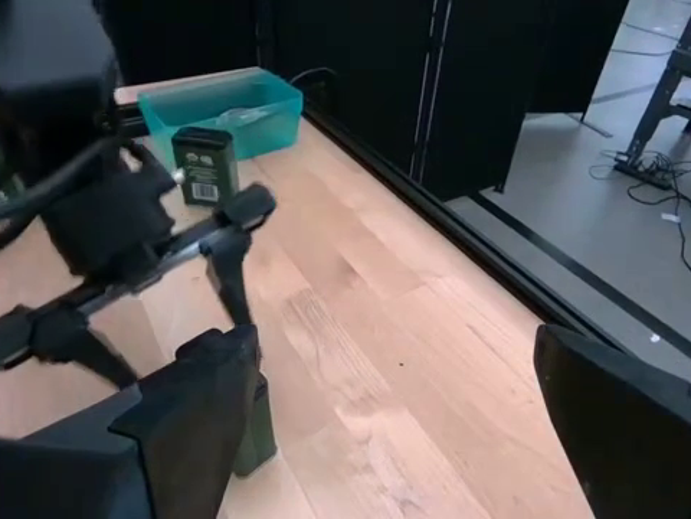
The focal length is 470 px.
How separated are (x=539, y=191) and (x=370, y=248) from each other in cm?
191.1

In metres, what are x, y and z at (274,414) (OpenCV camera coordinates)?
(-0.051, 0.111, 0.333)

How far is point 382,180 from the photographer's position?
0.571 m

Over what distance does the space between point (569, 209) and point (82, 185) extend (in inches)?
84.50

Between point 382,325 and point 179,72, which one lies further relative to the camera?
point 179,72

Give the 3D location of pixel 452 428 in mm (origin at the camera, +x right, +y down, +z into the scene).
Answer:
(77, 121, 328)

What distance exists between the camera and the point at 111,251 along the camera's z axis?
0.219 metres

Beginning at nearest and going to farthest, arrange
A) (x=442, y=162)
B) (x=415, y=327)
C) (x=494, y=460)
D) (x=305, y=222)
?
(x=494, y=460)
(x=415, y=327)
(x=305, y=222)
(x=442, y=162)

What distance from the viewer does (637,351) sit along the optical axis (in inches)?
57.05

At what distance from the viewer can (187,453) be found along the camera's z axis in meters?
0.072

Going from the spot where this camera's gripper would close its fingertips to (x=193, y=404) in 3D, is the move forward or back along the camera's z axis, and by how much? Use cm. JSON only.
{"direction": "back", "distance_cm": 3.6}

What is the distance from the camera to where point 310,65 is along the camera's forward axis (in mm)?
1368

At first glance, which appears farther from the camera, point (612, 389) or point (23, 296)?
point (23, 296)

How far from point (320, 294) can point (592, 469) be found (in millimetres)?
349

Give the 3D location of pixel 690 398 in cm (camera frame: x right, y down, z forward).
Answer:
(5.2, 2.1, 6.8)

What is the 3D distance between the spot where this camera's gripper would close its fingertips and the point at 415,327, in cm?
29.7

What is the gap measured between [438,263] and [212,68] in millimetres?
1143

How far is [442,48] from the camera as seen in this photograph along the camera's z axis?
1.487 m

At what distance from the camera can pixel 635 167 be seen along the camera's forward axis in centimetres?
228.7

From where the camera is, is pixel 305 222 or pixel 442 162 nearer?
pixel 305 222

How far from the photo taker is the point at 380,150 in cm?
165.1

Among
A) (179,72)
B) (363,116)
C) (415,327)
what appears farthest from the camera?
(363,116)

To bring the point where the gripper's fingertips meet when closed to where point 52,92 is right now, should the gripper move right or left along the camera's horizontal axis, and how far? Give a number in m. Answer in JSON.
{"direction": "left", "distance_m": 0.137}

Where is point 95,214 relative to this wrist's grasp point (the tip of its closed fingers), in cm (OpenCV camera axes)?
(-12.6, -4.0, 10.4)

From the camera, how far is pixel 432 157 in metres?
1.781

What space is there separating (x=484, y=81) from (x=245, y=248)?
160.6 cm

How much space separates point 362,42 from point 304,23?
0.187m
